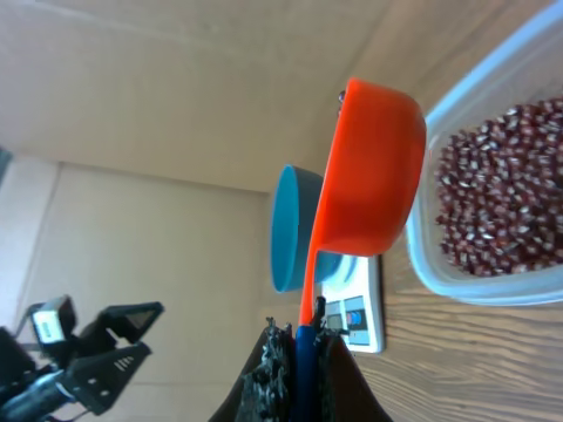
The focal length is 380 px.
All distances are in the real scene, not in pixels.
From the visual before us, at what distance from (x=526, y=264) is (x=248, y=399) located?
18.0cm

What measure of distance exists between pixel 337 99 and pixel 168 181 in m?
0.70

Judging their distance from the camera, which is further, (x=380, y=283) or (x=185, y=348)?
(x=185, y=348)

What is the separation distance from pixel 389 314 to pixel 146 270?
930mm

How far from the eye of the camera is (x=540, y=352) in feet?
0.73

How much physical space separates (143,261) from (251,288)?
343 millimetres

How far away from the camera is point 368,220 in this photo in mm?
103

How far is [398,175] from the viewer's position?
100 millimetres

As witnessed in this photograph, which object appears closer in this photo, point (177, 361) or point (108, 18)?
point (108, 18)

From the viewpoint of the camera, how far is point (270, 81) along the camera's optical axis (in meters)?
0.68

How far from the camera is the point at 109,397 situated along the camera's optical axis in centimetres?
45.3

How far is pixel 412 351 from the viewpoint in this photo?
358mm

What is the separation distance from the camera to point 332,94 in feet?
2.29

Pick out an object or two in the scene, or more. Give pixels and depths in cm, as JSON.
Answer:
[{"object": "scoop", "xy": [370, 170], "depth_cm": 10.0}]

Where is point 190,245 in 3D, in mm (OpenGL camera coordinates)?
(-281, -108, -1221)

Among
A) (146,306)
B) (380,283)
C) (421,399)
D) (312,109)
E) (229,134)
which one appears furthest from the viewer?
(229,134)

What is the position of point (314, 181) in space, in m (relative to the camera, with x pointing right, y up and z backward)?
(0.041, 0.036, -0.455)

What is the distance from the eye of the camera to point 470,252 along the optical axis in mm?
217
